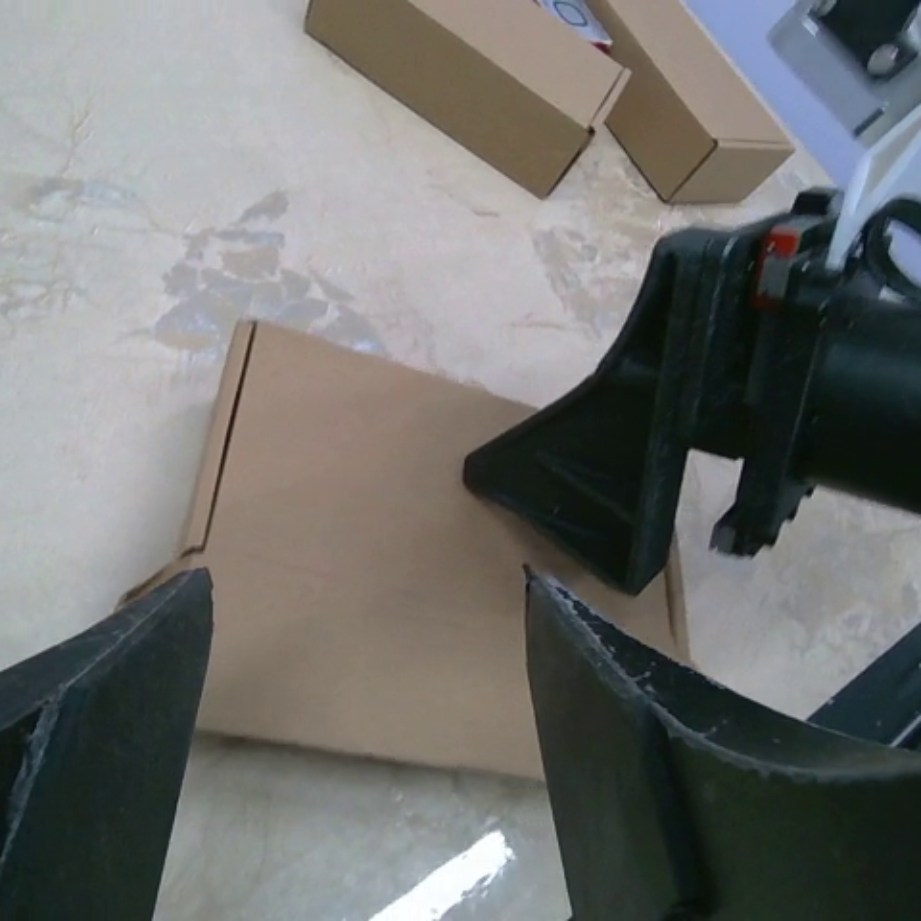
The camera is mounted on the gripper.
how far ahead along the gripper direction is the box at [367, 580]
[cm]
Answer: about 5.0 cm
